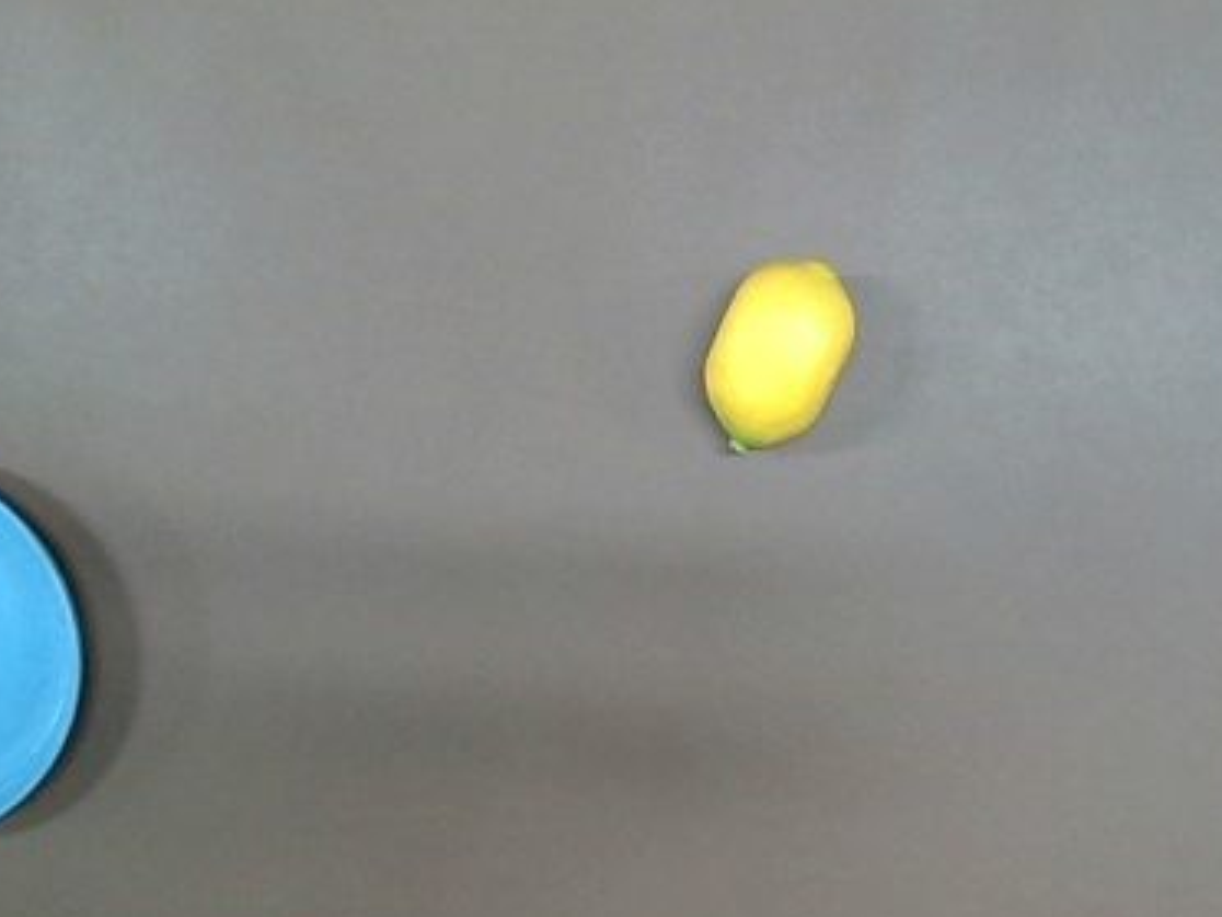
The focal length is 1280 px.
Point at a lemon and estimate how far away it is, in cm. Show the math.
Position in the image: (783, 336)
Opposite edges: (732, 445), (823, 263)
Span in the image = √((823 - 732)² + (445 - 263)²) = 203 px
Physical span ≈ 9.1 cm
Depth = focal length · physical span / span in the image = 1280 · 9.1 / 203 = 57.4 cm
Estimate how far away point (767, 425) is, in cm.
56.3
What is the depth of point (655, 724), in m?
0.633
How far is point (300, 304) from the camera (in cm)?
61.8
